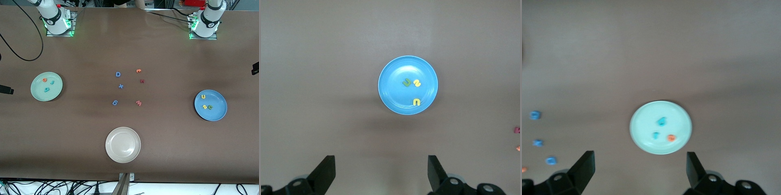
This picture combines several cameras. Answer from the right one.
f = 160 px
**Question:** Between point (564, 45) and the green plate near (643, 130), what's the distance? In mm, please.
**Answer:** About 363 mm apart.

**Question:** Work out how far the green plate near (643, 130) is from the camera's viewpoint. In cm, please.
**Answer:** The depth is 54.2 cm.

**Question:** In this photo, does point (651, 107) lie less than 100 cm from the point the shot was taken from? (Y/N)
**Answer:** Y

